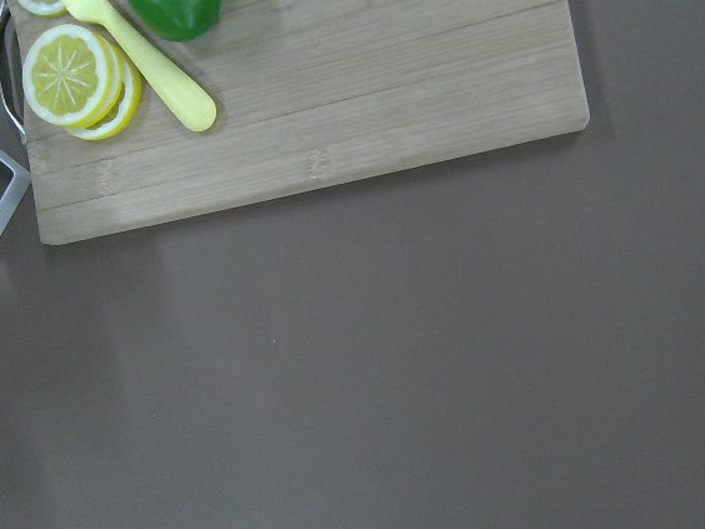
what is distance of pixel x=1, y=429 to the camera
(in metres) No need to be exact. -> 0.39 metres
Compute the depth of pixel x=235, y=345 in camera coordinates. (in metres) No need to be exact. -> 0.35 metres
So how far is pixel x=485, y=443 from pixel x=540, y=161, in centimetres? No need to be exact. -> 16 centimetres
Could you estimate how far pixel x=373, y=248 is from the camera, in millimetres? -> 331 millimetres
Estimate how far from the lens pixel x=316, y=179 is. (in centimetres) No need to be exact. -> 32 centimetres
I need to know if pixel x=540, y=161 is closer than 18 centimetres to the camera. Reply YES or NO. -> NO
